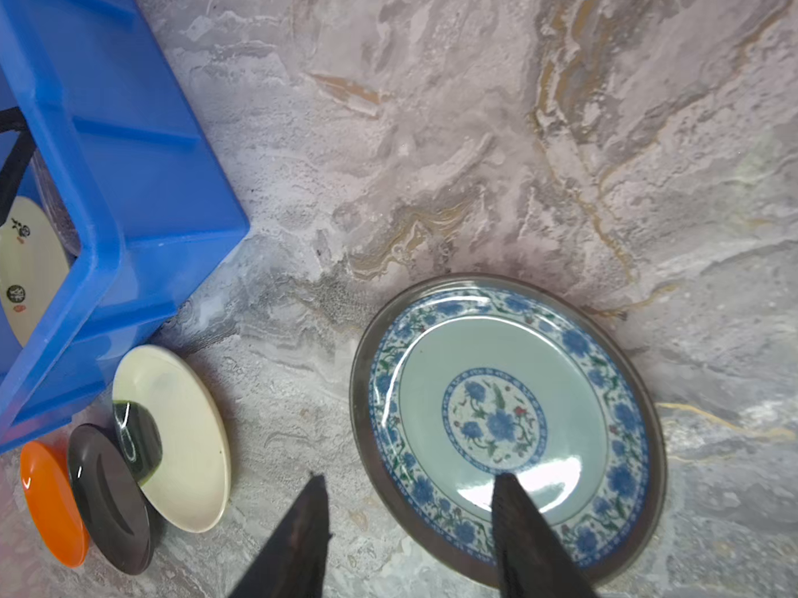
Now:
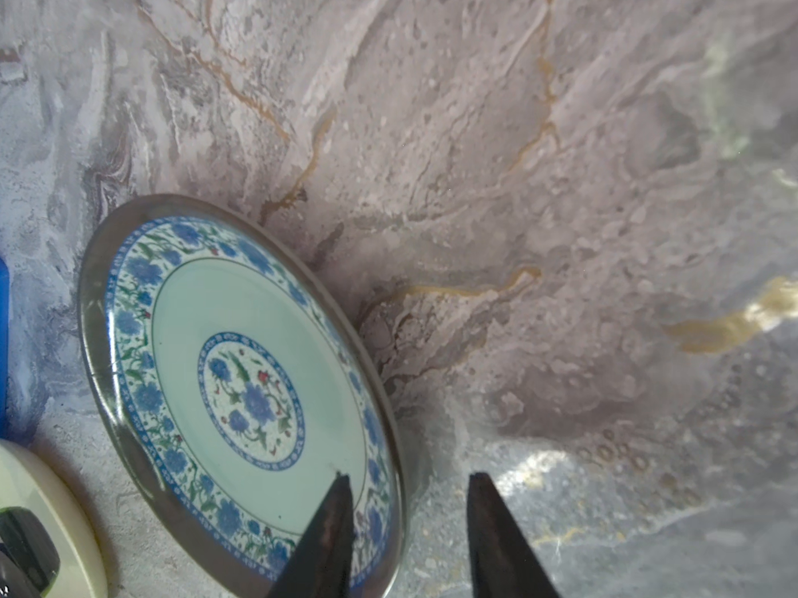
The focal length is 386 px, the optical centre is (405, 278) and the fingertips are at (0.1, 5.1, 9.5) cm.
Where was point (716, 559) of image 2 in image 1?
out of view
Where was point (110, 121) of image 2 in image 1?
[456, 189]
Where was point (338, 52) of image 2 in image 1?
[706, 253]
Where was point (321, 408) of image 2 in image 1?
[565, 451]
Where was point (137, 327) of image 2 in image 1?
[407, 334]
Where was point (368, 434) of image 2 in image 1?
[608, 483]
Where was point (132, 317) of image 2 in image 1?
[410, 327]
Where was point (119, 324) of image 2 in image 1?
[396, 329]
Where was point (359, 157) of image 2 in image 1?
[688, 317]
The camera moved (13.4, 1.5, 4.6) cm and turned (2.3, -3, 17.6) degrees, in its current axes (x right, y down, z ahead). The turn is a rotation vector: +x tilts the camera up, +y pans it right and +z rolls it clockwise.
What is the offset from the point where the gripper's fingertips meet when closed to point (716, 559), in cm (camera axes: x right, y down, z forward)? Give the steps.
Match in image 1: out of view, so can't triangulate
Depth ≈ 8.9 cm
Right of the camera ≈ 7.2 cm
Down from the camera ≈ 6.1 cm
Offset = (right, down, depth) − fingertips = (7.2, 6.1, 8.9) − (0.1, 5.1, 9.5) = (7.1, 1.0, -0.6) cm
Between the fingers? no
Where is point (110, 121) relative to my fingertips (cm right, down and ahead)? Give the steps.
Match in image 1: (456, 189)
Lens distortion: small
Without the rotation = (456, 189) rotated by (-2.3, 3, -17.6) degrees = (449, 190)
Parallax in x = 449 − 110 = 339 px
Pixels from centre = 449 − 405 = 44 px
Depth = (focal length × move right − pixels from centre × move ahead) ÷ parallax = (386 × 13.4 − 44 × 4.6) ÷ 339 = (5172.4 − 202.4) ÷ 339 = 4970 ÷ 339 = 14.7 cm
Right of the camera ≈ -11.3 cm
Down from the camera ≈ -5.6 cm
Offset = (right, down, depth) − fingertips = (-11.3, -5.6, 14.7) − (0.1, 5.1, 9.5) = (-11.4, -10.7, 5.2) cm
Between the fingers? no
